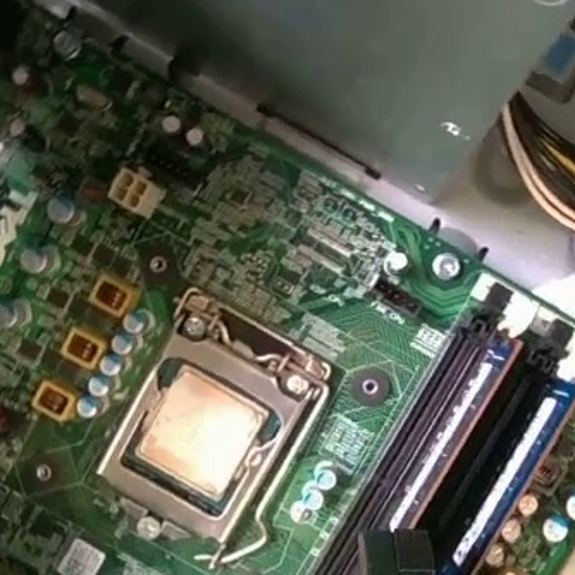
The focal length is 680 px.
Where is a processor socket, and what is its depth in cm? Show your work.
Position in the image: (226, 407)
Edge pixels: (169, 520), (265, 329)
Size in pixels = sqrt((265 - 169)**2 + (520 - 329)**2) = 214 px
True size ~ 6.6 cm
Depth = focal length * true size / size in pixels = 680 * 6.6 / 214 = 21.0 cm
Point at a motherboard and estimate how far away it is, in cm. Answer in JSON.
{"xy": [164, 364], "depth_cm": 20.7}
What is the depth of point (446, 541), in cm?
19.4
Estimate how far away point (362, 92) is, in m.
0.149
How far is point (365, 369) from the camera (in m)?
0.210
